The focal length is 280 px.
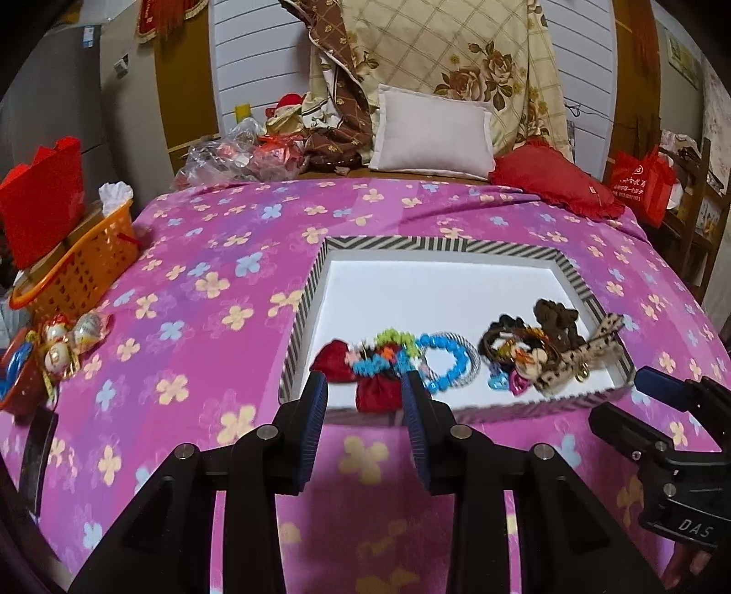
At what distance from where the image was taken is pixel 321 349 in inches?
9.31

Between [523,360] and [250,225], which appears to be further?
[250,225]

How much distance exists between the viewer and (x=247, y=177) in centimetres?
71.0

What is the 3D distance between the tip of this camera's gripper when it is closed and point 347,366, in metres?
0.087

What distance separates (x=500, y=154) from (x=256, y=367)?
995 mm

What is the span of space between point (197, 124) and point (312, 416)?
4.477 feet

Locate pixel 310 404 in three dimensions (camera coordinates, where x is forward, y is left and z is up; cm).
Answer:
(9.4, 2.0, -3.5)

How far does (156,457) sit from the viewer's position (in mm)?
165

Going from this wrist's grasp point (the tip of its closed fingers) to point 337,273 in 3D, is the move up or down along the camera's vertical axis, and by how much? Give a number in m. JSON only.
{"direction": "up", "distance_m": 0.074}

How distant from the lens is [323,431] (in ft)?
0.644

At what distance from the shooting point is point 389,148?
2.504 ft

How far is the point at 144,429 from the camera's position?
18.2 cm

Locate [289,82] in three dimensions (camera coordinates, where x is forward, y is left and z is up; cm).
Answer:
(79.2, 29.3, 85.5)

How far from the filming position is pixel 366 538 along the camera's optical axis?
0.136 m

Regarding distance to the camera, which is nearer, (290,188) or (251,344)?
(251,344)

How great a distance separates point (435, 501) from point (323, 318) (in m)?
0.198

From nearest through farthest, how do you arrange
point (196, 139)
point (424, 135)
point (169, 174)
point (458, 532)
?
point (458, 532)
point (424, 135)
point (196, 139)
point (169, 174)

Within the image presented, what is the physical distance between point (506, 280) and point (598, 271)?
21.0cm

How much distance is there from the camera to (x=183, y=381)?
0.741ft

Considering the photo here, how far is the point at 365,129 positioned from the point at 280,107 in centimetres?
35.8

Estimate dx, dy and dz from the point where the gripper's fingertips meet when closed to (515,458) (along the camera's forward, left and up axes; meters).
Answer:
(-0.063, -0.045, -0.011)

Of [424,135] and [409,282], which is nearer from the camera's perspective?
[409,282]

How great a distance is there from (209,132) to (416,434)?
1.347 m

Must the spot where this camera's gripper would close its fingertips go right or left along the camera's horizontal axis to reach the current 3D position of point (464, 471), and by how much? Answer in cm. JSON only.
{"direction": "right", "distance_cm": 2.6}

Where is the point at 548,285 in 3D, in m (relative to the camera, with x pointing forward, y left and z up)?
(0.314, -0.240, 0.028)

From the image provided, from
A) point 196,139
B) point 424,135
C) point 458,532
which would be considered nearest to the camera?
point 458,532

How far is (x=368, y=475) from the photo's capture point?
170 millimetres
